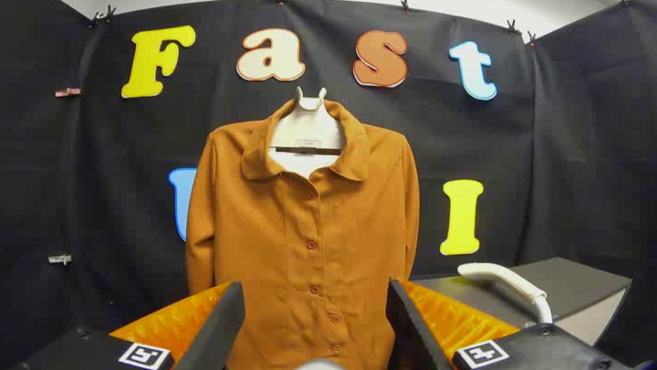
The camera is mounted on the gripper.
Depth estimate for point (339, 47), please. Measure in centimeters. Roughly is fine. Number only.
96
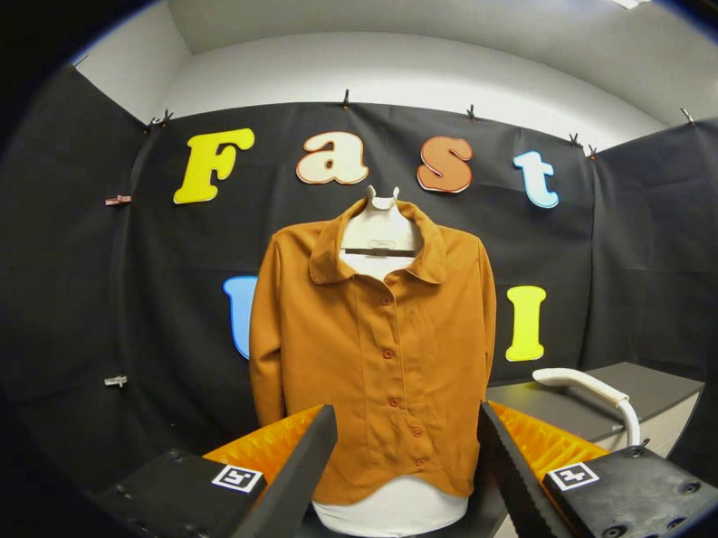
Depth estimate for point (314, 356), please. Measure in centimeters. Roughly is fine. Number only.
45
